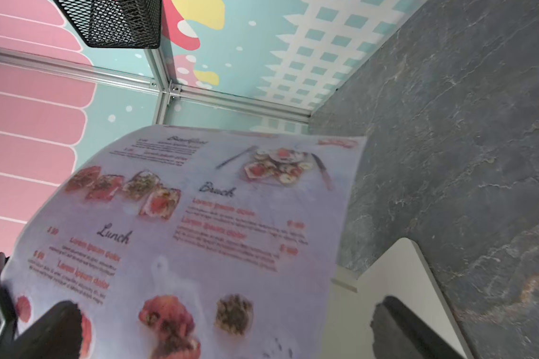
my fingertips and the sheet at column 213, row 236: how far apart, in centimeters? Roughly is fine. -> 3 cm.
